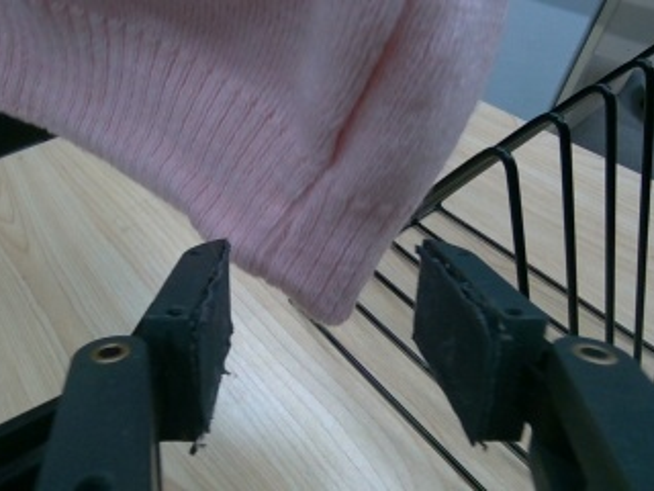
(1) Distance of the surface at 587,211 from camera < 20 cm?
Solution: no
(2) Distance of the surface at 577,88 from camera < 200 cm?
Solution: yes
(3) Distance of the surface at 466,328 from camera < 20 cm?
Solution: yes
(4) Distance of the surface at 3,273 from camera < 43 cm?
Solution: yes
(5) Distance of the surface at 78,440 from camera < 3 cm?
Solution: no
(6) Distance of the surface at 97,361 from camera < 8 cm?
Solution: yes
